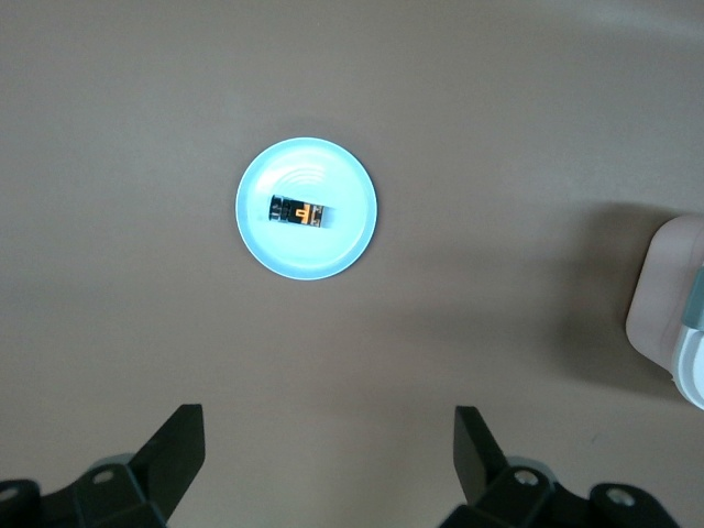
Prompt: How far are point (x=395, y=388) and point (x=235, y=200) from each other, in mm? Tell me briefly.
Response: Straight line: 345 mm.

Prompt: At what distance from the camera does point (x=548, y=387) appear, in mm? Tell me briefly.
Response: That's 608 mm.

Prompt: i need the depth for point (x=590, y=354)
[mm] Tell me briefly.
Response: It's roughly 599 mm from the lens.

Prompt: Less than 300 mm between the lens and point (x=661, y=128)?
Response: no

